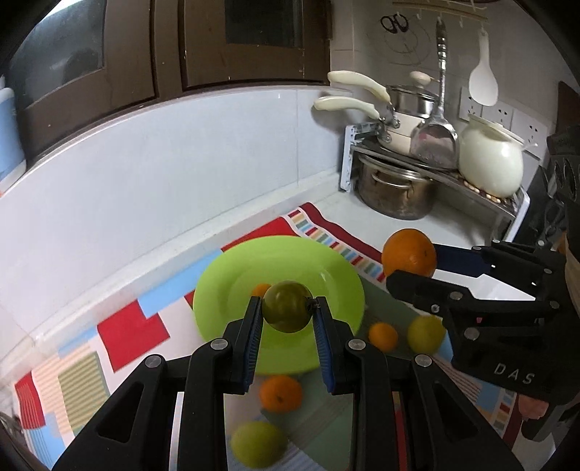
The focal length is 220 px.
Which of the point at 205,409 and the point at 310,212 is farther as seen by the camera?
the point at 310,212

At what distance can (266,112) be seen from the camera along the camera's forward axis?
1.007 feet

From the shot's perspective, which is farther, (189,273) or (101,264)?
(189,273)

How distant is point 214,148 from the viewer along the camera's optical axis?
28.2cm

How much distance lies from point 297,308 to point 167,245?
0.879 ft

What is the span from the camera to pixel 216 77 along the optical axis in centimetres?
27.1

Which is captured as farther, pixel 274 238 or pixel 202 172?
pixel 274 238

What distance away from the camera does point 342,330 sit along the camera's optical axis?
3.63 inches

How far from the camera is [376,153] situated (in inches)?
15.53

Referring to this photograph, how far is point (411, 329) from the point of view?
21.6 cm

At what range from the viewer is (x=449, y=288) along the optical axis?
9.4cm

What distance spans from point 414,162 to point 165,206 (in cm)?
42.6

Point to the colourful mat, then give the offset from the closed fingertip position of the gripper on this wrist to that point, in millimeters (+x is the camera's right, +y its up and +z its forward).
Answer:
(133,329), offset (-213, -82, 109)

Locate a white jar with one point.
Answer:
[489, 159]

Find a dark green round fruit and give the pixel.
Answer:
(286, 306)

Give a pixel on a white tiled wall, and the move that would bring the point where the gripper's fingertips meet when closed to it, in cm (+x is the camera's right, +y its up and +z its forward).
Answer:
(181, 151), offset (-13.8, 15.7, 11.9)

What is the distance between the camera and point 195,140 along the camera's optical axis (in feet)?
0.838

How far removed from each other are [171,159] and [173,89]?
124 millimetres

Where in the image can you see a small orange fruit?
[260, 290]

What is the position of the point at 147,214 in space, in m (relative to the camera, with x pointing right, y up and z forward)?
(-0.188, 0.042, 0.256)

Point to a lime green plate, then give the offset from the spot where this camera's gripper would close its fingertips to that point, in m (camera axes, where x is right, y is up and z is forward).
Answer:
(231, 275), offset (-0.080, -0.008, 0.181)

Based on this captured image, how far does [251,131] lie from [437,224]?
43.2cm

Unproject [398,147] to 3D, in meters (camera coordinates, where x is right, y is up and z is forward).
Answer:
(0.219, 0.194, 0.368)
